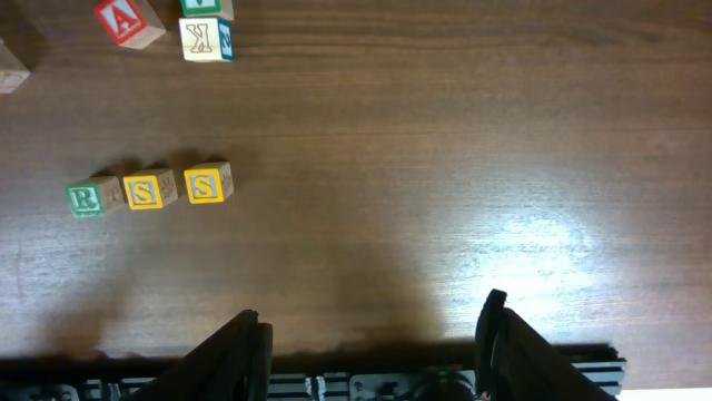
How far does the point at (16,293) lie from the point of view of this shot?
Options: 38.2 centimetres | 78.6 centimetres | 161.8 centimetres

38.2 centimetres

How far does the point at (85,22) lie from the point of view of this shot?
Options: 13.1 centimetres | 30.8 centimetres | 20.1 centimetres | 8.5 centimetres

30.8 centimetres

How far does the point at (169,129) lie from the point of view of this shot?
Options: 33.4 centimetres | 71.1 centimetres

33.4 centimetres

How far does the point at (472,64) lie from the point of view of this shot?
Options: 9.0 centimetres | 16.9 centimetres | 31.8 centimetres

31.8 centimetres

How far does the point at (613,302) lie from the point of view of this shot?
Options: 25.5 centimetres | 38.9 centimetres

38.9 centimetres

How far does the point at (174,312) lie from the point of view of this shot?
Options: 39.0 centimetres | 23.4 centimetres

39.0 centimetres

